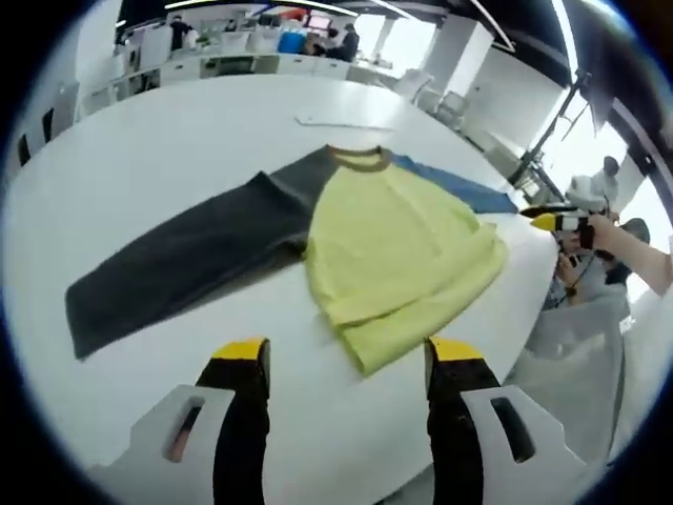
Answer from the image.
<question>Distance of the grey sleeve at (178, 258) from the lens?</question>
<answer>Around 17.6 cm.</answer>
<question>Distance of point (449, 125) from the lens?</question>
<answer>Around 295.8 cm.</answer>
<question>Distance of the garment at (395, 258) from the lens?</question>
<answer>Around 25.7 cm.</answer>
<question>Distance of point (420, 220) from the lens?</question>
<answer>Around 31.9 cm.</answer>
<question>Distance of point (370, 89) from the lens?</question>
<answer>Around 90.1 cm.</answer>
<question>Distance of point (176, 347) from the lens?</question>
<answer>Around 13.1 cm.</answer>
